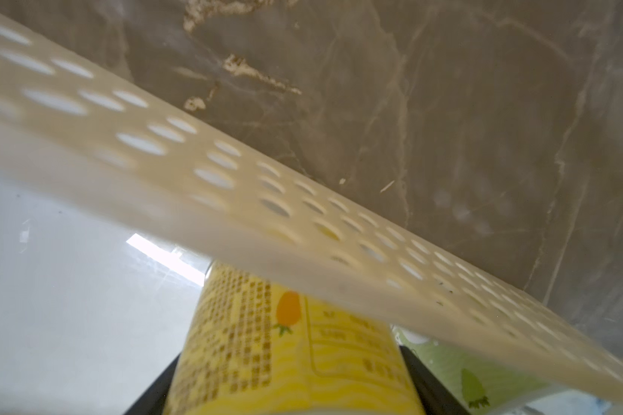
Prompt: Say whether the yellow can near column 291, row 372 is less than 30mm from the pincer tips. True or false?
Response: False.

